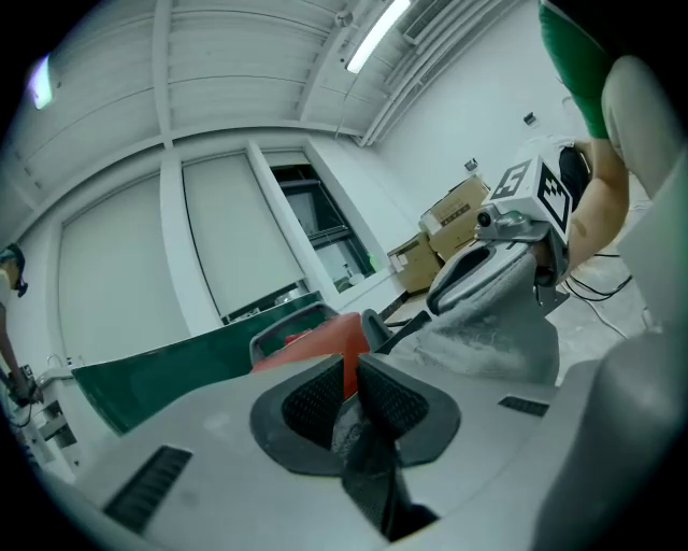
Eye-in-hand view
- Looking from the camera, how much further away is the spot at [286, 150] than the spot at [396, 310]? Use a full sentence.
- From the camera, the spot at [286, 150] is more distant than the spot at [396, 310] by 1.0 feet.
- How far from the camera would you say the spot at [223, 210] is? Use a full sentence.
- Looking through the camera, the spot at [223, 210] is about 4.0 feet away.
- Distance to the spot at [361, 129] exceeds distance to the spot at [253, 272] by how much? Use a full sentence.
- The distance from the camera to the spot at [361, 129] minus the distance to the spot at [253, 272] comes out to 3.6 feet.
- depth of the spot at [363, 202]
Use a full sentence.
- The z-distance from the camera to the spot at [363, 202] is 6.1 feet.
